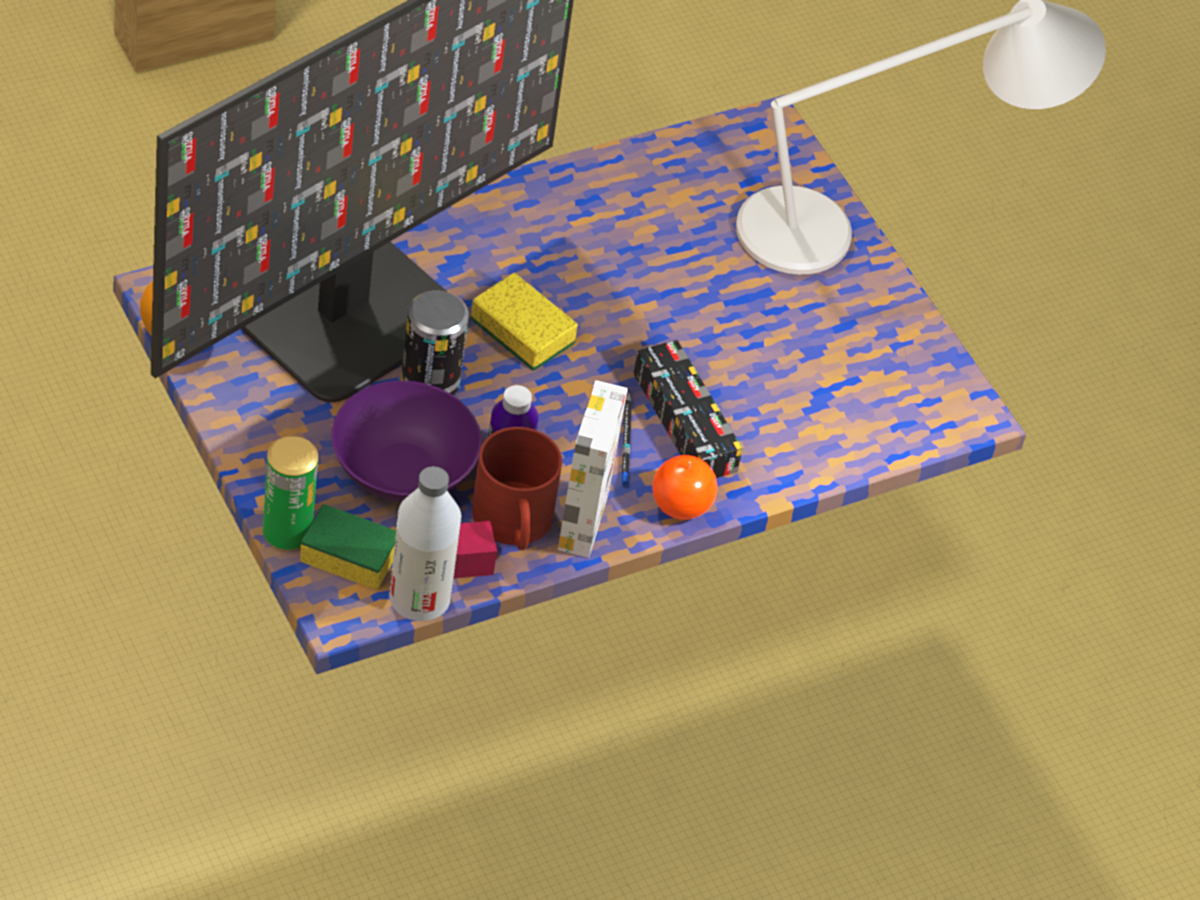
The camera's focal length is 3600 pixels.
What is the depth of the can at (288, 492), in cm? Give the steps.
Real size ≈ 5.1 cm
Edges: (265, 491), (314, 494)
Size in pixels = √((314 − 265)² + (494 − 491)²) = 49 px
Distance = focal length × real size ÷ size in pixels = 3600 × 5.1 ÷ 49 = 374.7 cm
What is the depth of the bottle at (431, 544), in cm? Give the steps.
Real size ≈ 6.3 cm
Edges: (395, 540), (456, 547)
Size in pixels = √((456 − 395)² + (547 − 540)²) = 61 px
Distance = focal length × real size ÷ size in pixels = 3600 × 6.3 ÷ 61 = 371.8 cm
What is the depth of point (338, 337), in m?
4.037
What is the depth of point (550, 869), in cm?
456.1
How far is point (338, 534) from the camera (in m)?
3.822
